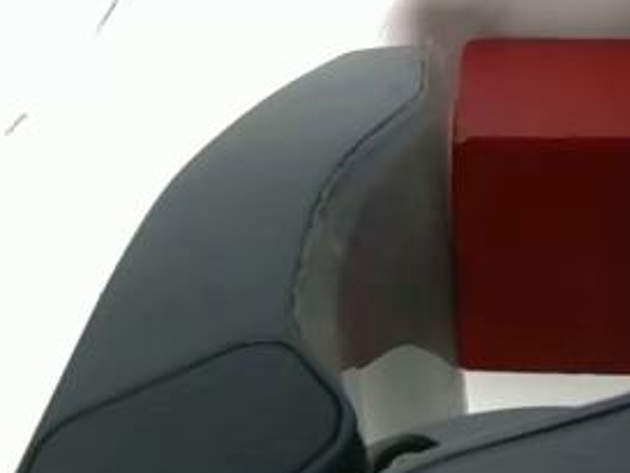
**How much is the distance from the point at (x=573, y=317) to the red cube at pixel (x=591, y=192)?**
Looks like 1.9 cm.

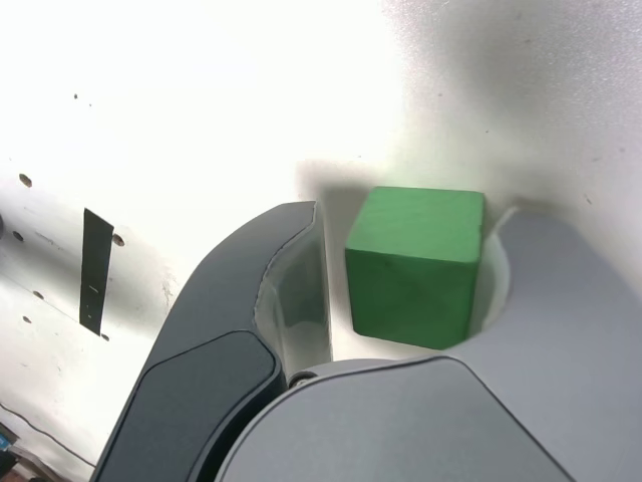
**How much is the distance from the point at (x=519, y=58) to the green cube at pixel (x=416, y=264)?**
Looks like 6.5 cm.

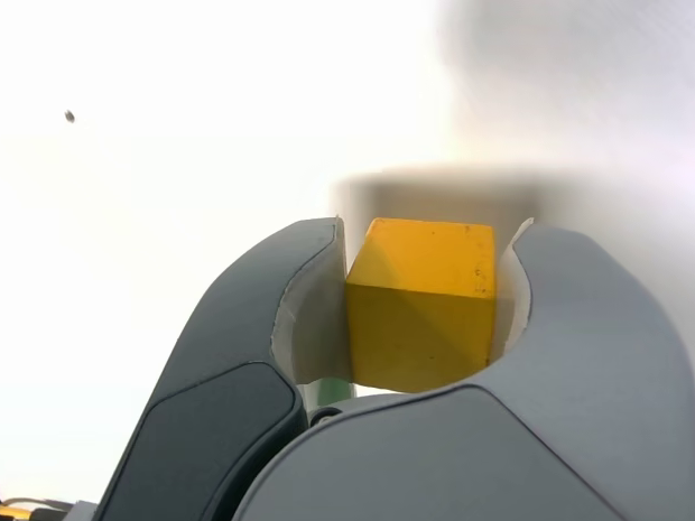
**How much is the distance from the point at (x=149, y=198) to the point at (x=398, y=189)?**
Looks like 11.4 cm.

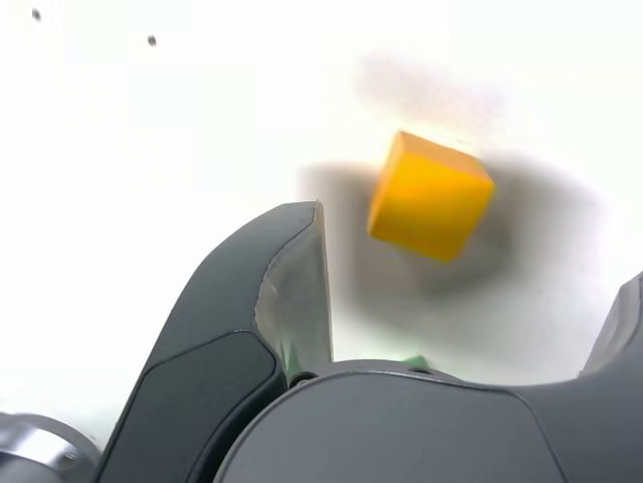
**How much is the distance from the yellow cube at pixel (x=430, y=196) to the point at (x=194, y=360)?**
Looks like 11.9 cm.

